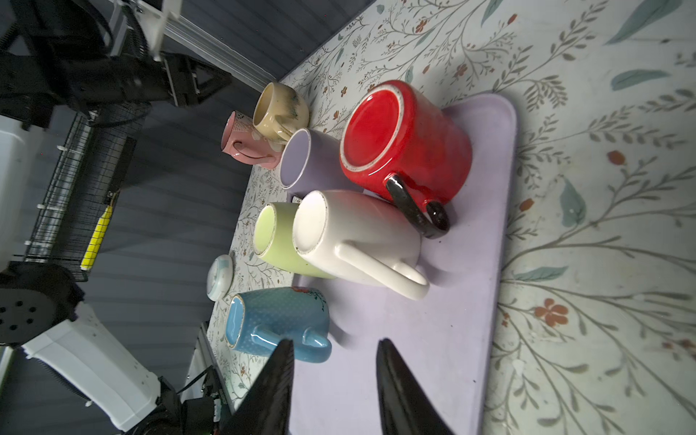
Query: Would you agree or disagree with calling it a mistake to say the cream mug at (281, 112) is right of the gripper from the camera's view?
Result: agree
Query: If both were the same real size, which would look smaller in the photo: the handle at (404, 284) or the cream mug?
Result: the cream mug
Query: If two balls were rolled at equal speed straight from the camera, one to the cream mug and one to the handle, which object would be hit later, the handle or the cream mug?
Result: the cream mug
Query: Which is safer from a crop that removes the top part of the photo, the cream mug or the handle?
Result: the handle
Query: Suppose the frame were flipped horizontally; would the handle then be rightward of the cream mug?
Result: no
